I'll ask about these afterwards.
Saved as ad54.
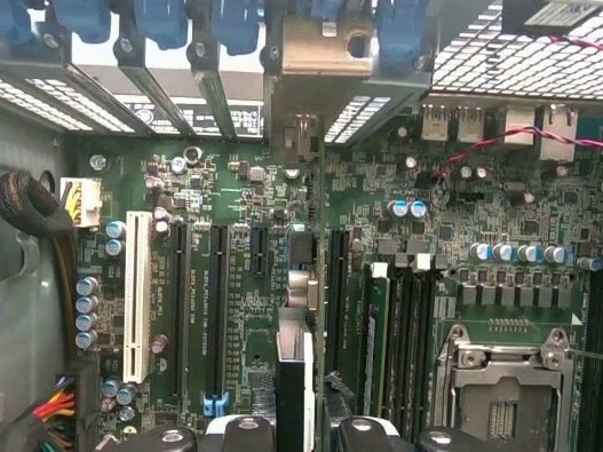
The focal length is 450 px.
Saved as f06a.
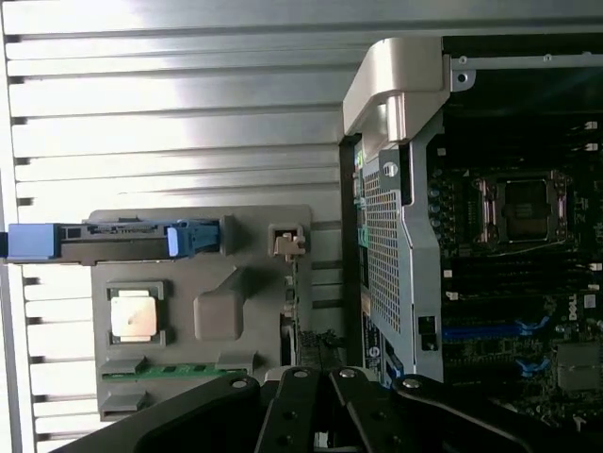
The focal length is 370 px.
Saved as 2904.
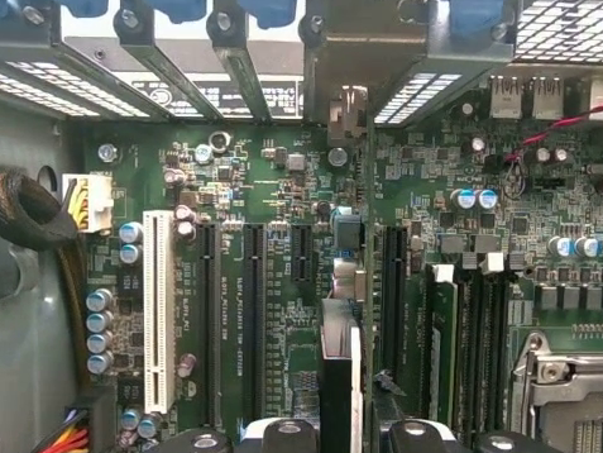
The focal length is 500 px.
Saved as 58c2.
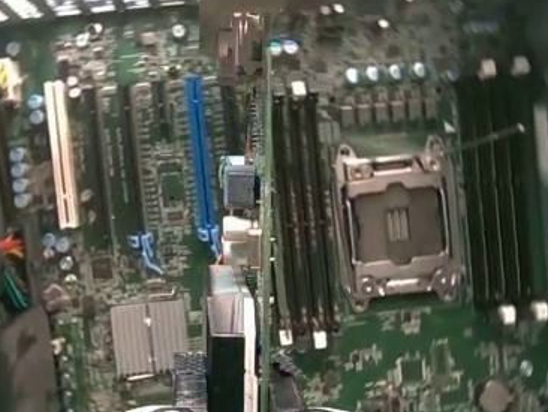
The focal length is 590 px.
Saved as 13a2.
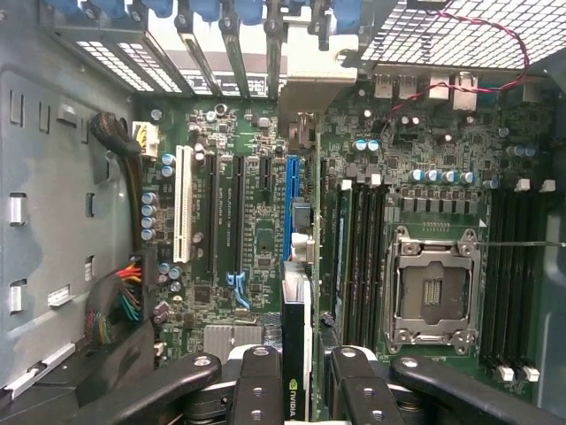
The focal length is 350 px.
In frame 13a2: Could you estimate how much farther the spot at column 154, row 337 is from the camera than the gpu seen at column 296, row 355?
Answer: Approximately 14.6 centimetres
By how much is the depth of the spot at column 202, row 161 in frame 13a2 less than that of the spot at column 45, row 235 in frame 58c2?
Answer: 7.8 centimetres
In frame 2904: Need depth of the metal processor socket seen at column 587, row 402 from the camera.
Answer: Approximately 22.2 centimetres
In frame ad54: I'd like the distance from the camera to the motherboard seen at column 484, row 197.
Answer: Approximately 24.3 centimetres
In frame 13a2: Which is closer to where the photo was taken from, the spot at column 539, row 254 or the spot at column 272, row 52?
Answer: The spot at column 272, row 52
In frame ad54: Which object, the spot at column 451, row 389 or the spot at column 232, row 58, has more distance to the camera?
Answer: The spot at column 451, row 389
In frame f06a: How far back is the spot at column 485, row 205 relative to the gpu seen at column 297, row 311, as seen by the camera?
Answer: Approximately 6.2 centimetres
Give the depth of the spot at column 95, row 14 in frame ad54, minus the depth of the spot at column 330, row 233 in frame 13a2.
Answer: -16.0 centimetres
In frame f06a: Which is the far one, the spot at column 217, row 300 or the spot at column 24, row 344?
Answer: The spot at column 24, row 344
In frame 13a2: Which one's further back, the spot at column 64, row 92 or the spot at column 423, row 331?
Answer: The spot at column 423, row 331
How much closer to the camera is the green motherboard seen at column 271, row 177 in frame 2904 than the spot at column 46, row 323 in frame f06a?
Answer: 15.3 centimetres
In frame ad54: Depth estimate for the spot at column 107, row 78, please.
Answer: Approximately 13.9 centimetres
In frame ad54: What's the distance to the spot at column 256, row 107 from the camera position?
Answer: Approximately 17.4 centimetres
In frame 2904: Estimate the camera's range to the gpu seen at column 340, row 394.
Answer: Approximately 11.8 centimetres
